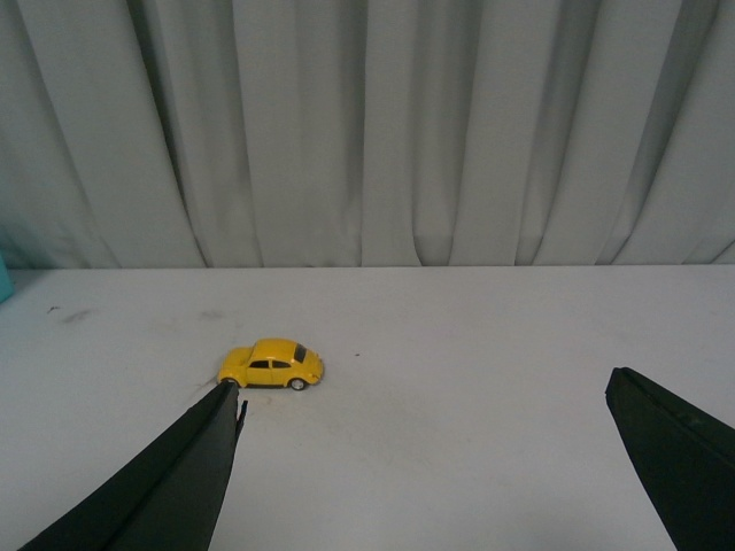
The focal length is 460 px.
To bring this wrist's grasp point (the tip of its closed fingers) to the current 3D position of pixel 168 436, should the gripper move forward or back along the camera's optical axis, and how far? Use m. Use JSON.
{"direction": "back", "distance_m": 0.021}

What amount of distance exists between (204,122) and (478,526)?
1.674 feet

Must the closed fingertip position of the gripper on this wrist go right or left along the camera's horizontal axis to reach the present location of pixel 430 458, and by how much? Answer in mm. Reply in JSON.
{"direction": "right", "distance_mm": 46}

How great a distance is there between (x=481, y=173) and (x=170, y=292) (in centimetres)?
45.4

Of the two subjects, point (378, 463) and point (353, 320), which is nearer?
point (378, 463)

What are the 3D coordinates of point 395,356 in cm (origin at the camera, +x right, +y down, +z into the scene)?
(3.1, 8.6, 52.0)

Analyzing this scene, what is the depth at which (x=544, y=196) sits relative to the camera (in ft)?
1.995

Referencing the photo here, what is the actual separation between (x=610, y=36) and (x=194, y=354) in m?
0.575

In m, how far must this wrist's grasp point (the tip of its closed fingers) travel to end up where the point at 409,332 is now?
0.469

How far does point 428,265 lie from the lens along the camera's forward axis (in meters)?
0.670

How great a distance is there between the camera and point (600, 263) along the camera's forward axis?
2.212 feet

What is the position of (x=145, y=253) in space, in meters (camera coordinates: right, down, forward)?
(-0.310, -0.039, 0.634)

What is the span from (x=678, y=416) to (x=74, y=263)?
2.431 feet

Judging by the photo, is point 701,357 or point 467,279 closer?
point 701,357

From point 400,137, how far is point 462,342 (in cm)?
25.7

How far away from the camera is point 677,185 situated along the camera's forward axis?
0.582 metres

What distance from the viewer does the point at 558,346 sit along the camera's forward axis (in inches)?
21.13

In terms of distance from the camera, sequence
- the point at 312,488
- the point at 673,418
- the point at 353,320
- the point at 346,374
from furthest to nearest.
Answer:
the point at 353,320, the point at 346,374, the point at 312,488, the point at 673,418

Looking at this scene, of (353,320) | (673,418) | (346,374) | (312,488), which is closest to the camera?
(673,418)

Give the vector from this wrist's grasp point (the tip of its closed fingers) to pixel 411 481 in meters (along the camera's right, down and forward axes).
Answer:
(0.028, 0.144, 0.278)

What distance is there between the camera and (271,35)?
0.483m

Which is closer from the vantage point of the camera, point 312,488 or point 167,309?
point 312,488

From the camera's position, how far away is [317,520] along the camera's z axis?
0.350 metres

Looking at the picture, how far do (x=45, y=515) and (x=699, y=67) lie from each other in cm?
77.7

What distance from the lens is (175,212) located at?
60.7 cm

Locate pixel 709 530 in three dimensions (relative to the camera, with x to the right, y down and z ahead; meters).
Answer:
(0.055, 0.040, 0.073)

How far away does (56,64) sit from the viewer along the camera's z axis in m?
0.496
